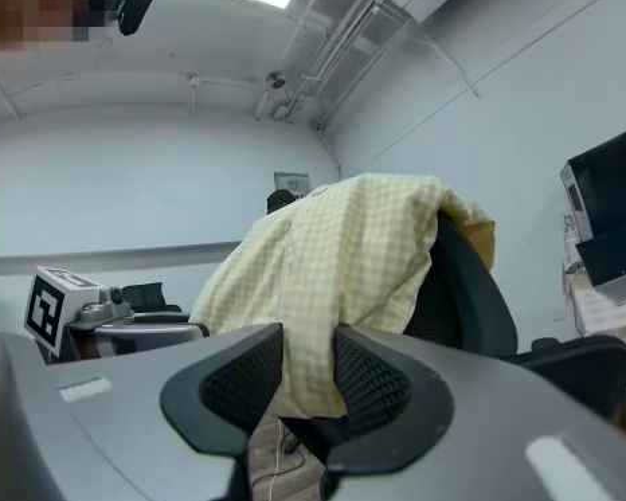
How much distance separates the camera from the point at (450, 243)?
Options: 0.26 m | 0.15 m
0.15 m
How much farther off is the point at (297, 116) than the point at (261, 280)?
Options: 2.21 m | 3.13 m | 4.44 m
2.21 m
What is the depth value of the point at (195, 137)?
Options: 1.09 m | 2.96 m | 1.80 m
1.80 m
What is the direct line distance between the point at (297, 116) and the point at (261, 280)?
Options: 1.31 m | 13.77 m | 2.86 m | 6.28 m
2.86 m
Could you tell me how far apart the point at (202, 159) and the point at (327, 125) really are?
Options: 3.54 m | 13.59 m | 6.94 m | 1.81 m
1.81 m
Taking the point at (263, 176) as the closer one, how much farther is the point at (327, 125)?
Options: 0.14 m | 0.49 m | 0.26 m | 0.08 m
0.49 m
Can you tell how far the point at (202, 159) is from the camera?
Options: 0.51 m | 1.81 m | 0.96 m | 3.41 m
1.81 m
